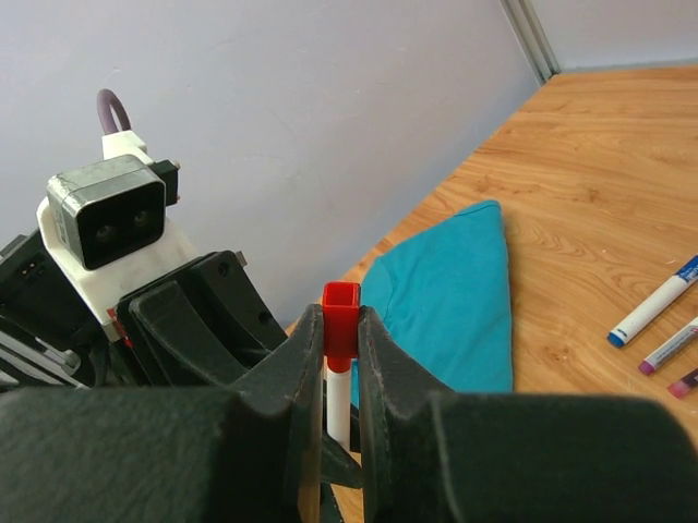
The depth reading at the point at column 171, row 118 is 65 cm.
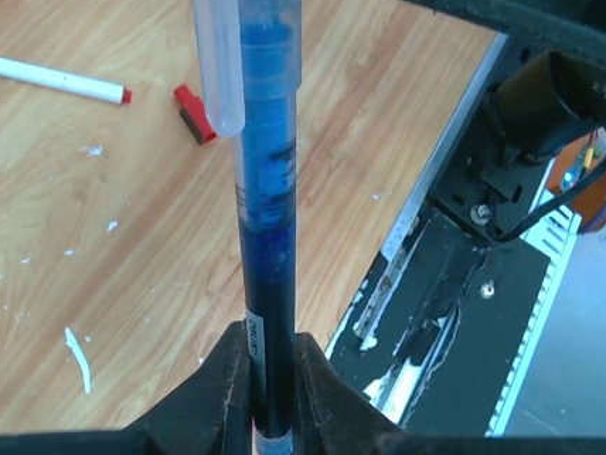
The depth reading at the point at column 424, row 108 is 40 cm.
